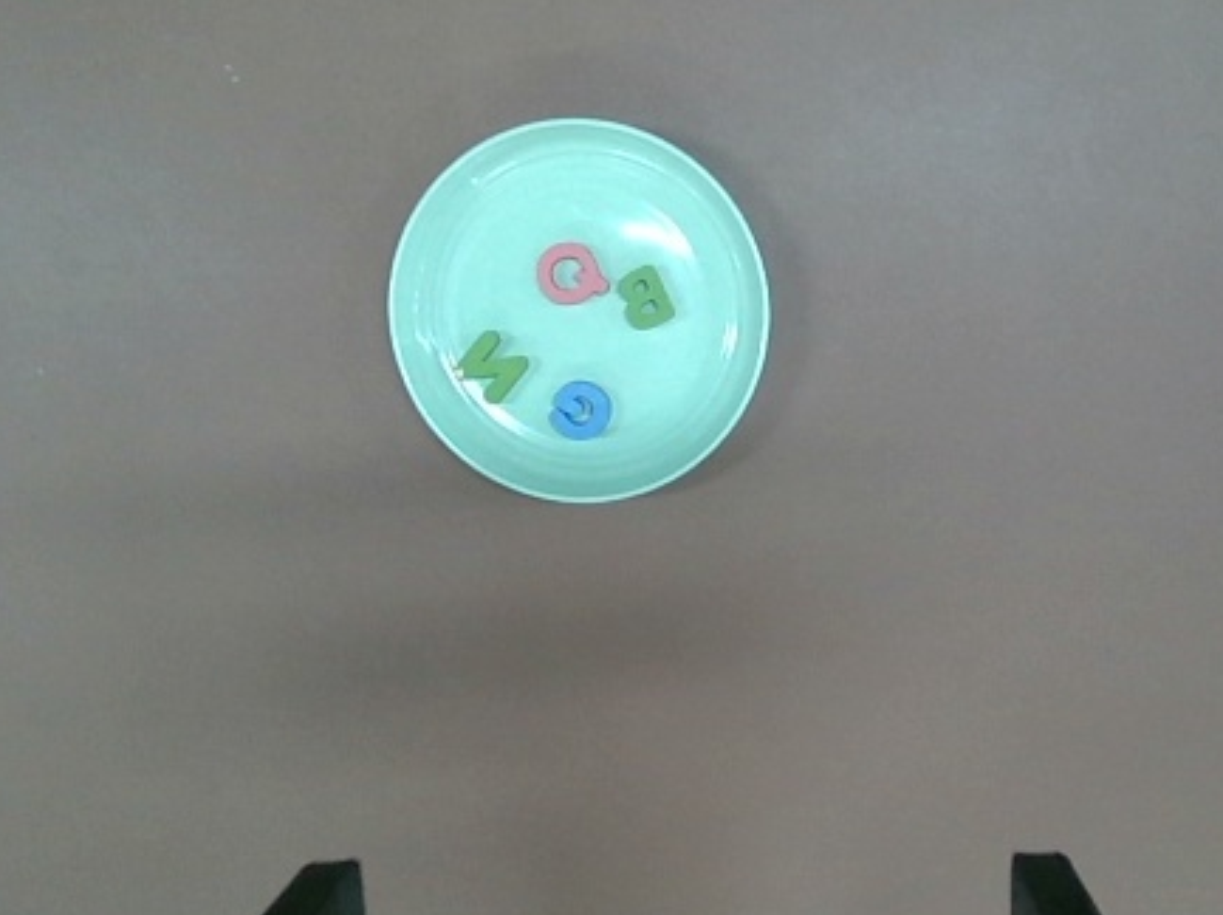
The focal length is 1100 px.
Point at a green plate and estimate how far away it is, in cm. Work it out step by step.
Pixel: (580, 314)
Opposite edges: (580, 120), (580, 501)
Span in the image = 501 - 120 = 381 px
Actual span ≈ 19.7 cm
Depth = focal length × actual span / span in the image = 1100 × 19.7 / 381 = 56.9 cm
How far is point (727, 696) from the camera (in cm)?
63.0
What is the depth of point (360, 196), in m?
0.583
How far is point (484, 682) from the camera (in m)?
0.631
